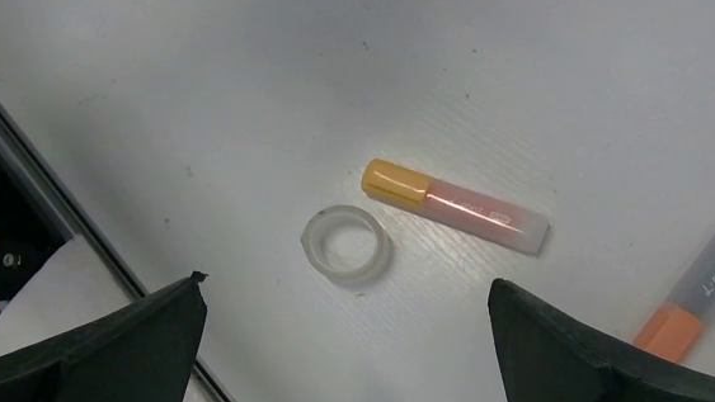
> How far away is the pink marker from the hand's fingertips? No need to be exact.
174 mm
